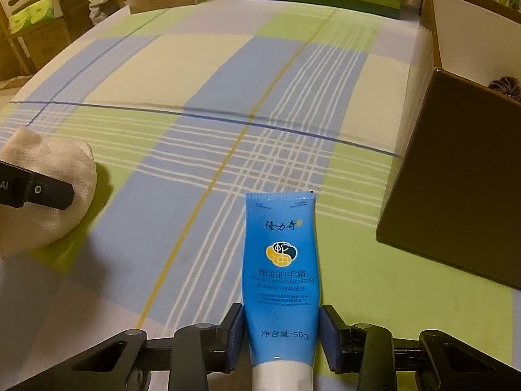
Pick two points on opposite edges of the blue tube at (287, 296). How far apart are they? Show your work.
Physical size ~ 3.6 cm
Opposite edges: (243, 296), (320, 296)
Apparent size = 320 - 243 = 77 px
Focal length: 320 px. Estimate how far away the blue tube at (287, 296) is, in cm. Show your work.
Distance from the camera = focal length * physical size / apparent size = 320 * 3.6 / 77 = 15.0 cm
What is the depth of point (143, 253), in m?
0.19
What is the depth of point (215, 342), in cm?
9.6
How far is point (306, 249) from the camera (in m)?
0.17
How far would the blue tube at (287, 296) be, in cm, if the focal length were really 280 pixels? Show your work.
Distance from the camera = focal length * physical size / apparent size = 280 * 3.6 / 77 = 13.1 cm
